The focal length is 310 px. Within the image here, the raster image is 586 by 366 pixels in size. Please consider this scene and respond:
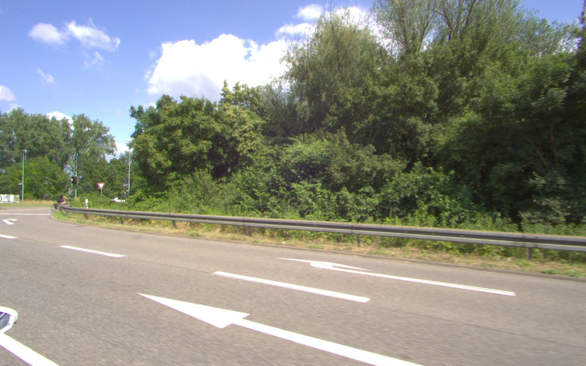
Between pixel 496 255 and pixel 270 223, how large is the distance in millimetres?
6484

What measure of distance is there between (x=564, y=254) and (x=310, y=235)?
663 cm

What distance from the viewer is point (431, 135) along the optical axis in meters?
13.5

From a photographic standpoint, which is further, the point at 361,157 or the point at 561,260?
the point at 361,157

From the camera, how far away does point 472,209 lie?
413 inches

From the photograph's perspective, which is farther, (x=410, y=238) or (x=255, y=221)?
(x=255, y=221)

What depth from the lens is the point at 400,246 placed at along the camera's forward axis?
909 cm

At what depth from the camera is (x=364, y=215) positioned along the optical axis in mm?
12108

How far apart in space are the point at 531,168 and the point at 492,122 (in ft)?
10.0

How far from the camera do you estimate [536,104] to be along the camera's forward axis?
8827 mm

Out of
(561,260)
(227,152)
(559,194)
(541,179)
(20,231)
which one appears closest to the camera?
(561,260)

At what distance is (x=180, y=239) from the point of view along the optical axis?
11002mm

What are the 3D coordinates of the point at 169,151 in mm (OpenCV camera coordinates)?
(-10708, -2600, 26960)

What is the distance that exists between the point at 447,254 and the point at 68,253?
9.83 m

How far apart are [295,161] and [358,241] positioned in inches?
260

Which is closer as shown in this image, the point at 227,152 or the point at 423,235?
the point at 423,235

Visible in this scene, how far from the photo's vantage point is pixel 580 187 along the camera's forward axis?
9.07 m

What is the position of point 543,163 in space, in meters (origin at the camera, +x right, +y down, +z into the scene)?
(8.05, -0.60, 10.03)

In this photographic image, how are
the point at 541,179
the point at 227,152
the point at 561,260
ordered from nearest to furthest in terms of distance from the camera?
the point at 561,260 < the point at 541,179 < the point at 227,152

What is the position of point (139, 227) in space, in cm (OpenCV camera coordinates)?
(-671, 190, 1357)

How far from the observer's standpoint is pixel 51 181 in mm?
78950

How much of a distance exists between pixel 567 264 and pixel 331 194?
834 centimetres

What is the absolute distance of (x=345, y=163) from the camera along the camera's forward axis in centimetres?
1400
